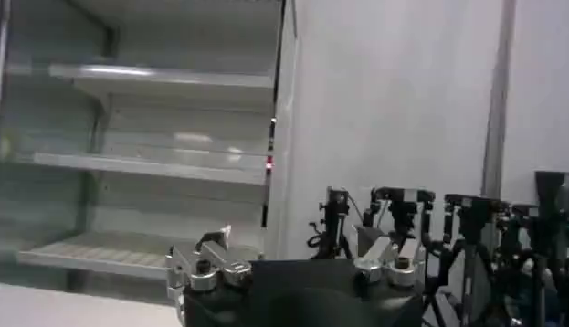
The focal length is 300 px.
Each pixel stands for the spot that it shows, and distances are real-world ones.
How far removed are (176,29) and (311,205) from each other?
111.4 cm

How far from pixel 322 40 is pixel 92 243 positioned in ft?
4.83

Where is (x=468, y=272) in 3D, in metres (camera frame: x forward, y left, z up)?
(1.079, -0.672, -0.397)

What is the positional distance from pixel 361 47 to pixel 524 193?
114.2cm

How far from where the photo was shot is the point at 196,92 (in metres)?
1.29

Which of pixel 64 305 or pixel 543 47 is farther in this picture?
pixel 543 47

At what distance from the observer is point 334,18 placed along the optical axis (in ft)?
5.34

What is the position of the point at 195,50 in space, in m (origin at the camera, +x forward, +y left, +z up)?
(1.527, 0.445, 0.565)

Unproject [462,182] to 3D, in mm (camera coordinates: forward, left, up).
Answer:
(1563, -931, -98)

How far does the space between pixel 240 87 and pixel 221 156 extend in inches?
17.06

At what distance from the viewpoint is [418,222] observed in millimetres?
1273

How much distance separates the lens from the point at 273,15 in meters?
1.28

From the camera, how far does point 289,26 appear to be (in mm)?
1120

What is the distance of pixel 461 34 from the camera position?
1582 mm

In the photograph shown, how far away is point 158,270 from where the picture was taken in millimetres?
1053

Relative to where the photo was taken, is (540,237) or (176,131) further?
(176,131)

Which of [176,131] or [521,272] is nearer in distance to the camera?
[521,272]

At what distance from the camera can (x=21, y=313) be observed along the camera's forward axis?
590 mm

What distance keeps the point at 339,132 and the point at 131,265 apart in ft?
3.66

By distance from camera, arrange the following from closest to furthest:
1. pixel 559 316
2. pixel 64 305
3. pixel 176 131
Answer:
pixel 64 305 < pixel 559 316 < pixel 176 131

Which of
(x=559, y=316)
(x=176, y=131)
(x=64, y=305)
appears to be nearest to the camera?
(x=64, y=305)

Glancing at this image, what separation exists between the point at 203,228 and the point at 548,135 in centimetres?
181.0

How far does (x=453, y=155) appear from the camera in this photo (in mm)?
1569
